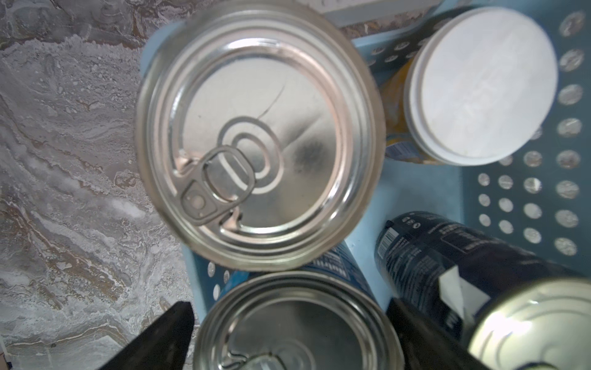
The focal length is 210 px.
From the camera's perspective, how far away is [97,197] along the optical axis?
19.7 cm

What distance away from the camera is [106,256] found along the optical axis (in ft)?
0.68

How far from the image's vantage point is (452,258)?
10.9 centimetres

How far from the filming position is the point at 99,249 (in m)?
0.21

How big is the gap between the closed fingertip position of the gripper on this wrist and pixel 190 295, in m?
0.16

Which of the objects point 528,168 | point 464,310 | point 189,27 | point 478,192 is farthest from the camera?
point 478,192

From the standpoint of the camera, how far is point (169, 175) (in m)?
0.07

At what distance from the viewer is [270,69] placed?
6.5 cm

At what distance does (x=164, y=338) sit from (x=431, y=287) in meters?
0.12

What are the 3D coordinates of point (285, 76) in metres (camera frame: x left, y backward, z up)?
(0.001, -0.065, 0.033)

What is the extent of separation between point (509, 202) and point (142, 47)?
29.6 cm

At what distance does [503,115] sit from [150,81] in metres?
0.14

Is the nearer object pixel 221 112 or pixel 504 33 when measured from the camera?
pixel 221 112

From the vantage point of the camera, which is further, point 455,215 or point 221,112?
point 455,215

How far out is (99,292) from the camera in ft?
0.70

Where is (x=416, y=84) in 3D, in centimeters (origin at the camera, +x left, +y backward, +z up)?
(-5.9, -9.7, 4.6)

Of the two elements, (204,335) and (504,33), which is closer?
(204,335)

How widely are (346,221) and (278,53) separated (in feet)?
0.18

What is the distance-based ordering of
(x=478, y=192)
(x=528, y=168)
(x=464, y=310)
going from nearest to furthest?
1. (x=464, y=310)
2. (x=528, y=168)
3. (x=478, y=192)

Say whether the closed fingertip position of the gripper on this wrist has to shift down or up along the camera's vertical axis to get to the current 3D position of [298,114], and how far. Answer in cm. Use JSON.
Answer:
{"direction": "up", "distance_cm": 7.3}

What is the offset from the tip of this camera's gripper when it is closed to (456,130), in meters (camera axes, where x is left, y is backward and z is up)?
(-0.077, -0.001, 0.076)

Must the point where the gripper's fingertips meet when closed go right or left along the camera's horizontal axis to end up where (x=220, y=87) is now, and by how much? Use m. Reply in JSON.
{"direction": "left", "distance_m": 0.022}

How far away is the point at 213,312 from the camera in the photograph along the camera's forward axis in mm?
70

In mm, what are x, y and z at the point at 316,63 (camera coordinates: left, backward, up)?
(-8, -63, 36)

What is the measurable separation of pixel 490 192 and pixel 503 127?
74mm

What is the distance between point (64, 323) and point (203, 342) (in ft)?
0.93

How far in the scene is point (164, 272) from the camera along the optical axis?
206mm
